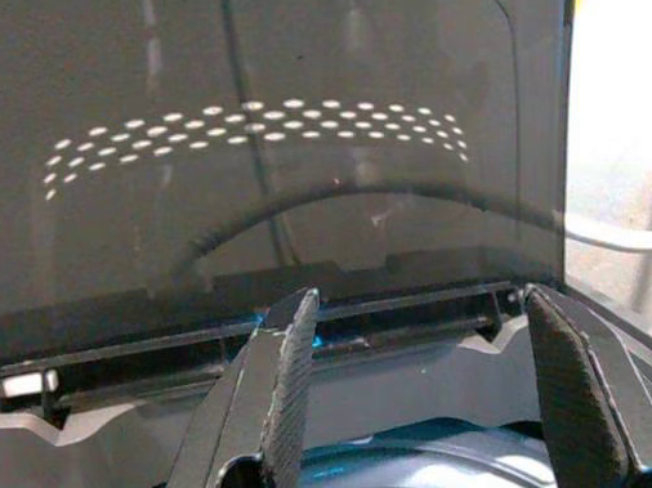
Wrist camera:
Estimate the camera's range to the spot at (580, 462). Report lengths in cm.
7.7
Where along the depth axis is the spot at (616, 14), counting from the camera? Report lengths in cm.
57.3
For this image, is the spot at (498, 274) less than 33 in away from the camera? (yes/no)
Yes.
